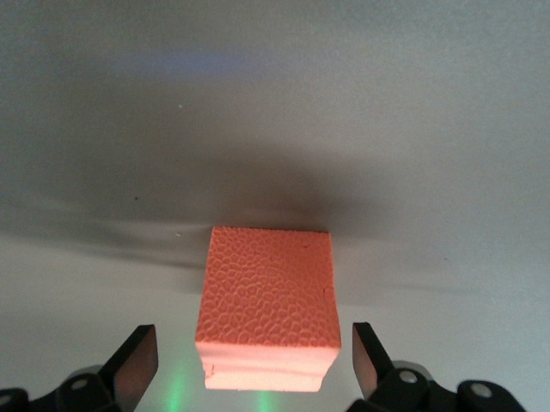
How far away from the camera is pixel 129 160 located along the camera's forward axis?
135 millimetres

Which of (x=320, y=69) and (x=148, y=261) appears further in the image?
(x=148, y=261)

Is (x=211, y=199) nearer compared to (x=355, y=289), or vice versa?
(x=211, y=199)

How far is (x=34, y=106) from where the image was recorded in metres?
0.12

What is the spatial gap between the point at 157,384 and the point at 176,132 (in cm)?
32.2

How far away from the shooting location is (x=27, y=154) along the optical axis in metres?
0.13

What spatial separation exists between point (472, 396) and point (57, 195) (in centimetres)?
17.5

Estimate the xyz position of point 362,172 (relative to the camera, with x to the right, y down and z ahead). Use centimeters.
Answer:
(3.5, -1.4, 13.9)

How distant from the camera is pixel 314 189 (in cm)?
14.6

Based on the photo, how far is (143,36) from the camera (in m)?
0.10

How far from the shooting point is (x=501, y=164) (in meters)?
0.13

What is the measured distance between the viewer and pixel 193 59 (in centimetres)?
10.5

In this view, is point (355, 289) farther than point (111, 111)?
Yes

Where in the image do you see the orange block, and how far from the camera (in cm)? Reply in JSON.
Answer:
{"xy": [265, 305], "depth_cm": 14.1}

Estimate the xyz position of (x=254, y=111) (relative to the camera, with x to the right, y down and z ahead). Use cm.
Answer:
(-0.8, -3.4, 11.8)

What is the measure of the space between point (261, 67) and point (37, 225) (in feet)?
0.46

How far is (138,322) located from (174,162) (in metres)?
0.16

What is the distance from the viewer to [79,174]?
0.14 m
